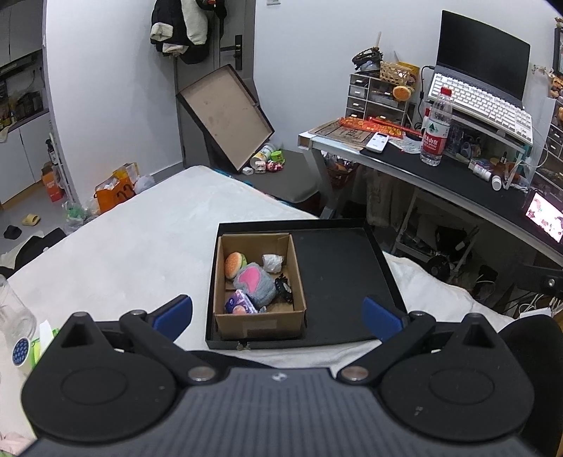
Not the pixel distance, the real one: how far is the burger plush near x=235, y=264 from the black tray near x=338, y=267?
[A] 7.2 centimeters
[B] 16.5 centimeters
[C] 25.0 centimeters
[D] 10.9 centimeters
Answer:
C
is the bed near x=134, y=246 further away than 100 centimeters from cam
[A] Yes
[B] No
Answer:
B
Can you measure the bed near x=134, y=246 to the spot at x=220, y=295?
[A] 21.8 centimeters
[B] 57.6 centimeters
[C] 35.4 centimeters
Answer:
C
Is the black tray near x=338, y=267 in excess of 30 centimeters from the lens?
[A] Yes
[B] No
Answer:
A
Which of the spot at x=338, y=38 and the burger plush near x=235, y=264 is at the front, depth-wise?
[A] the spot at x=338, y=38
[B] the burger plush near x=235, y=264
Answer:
B
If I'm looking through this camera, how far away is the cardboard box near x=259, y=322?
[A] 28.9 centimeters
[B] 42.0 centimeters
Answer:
B
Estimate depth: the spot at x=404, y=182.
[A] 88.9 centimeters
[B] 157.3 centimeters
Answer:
A
